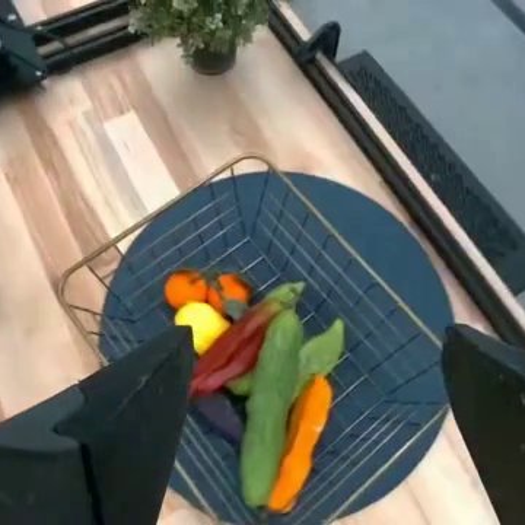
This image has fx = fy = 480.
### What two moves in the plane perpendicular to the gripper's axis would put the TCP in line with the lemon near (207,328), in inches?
3.0 inches to the left / 6.4 inches down

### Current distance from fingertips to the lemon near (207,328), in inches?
14.1 inches

